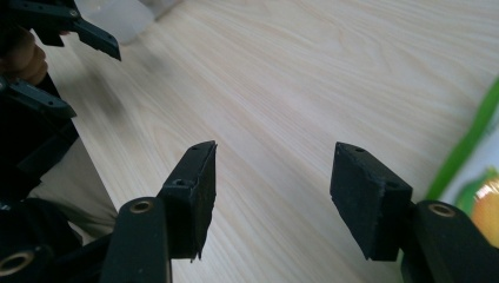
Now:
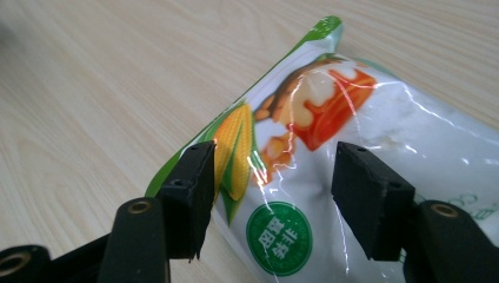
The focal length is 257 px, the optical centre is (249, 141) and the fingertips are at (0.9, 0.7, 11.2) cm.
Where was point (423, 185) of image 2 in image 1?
out of view
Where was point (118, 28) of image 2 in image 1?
[247, 59]
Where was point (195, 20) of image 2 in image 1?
[318, 50]
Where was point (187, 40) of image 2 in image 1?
[313, 68]
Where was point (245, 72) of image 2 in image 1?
[374, 96]
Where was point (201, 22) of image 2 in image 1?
[324, 52]
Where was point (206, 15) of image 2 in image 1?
[328, 45]
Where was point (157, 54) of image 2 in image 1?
[285, 80]
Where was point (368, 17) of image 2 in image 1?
out of view
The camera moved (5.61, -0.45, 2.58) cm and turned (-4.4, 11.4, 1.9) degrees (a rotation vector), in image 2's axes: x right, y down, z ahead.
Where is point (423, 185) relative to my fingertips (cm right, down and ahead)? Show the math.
Match in image 1: out of view, so can't triangulate
Depth: about 10.5 cm
Right of the camera = (x - centre x) * depth / focal length = (423 - 249) * 10.5 / 257 = 7.1 cm
Down from the camera = (y - centre y) * depth / focal length = (185 - 141) * 10.5 / 257 = 1.8 cm
Offset = (right, down, depth) - fingertips = (7.1, 1.8, 10.5) - (0.9, 0.7, 11.2) = (6.2, 1.1, -0.7) cm
Between the fingers? no
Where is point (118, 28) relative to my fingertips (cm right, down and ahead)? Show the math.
Match in image 1: (247, 59)
Lens distortion: small
Corrected for the turn = (247, 59) rotated by (4.4, -11.4, -1.9) degrees = (191, 35)
Disparity in x = 191 - 118 = 73 px
Pixels from centre = 191 - 249 = -58 px
Depth = (focal length * move right - pixels from centre * move ahead) / disparity = (257 * 5.61 - (-58) * 2.58) / 73 = (1441.77 - (-149.64)) / 73 = 1591.41 / 73 = 21.8 cm
Right of the camera = (x - centre x) * depth / focal length = (118 - 249) * 21.8 / 257 = -11.1 cm
Down from the camera = (y - centre y) * depth / focal length = (28 - 141) * 21.8 / 257 = -9.6 cm
Offset = (right, down, depth) - fingertips = (-11.1, -9.6, 21.8) - (0.9, 0.7, 11.2) = (-12.0, -10.3, 10.6) cm
Between the fingers? no
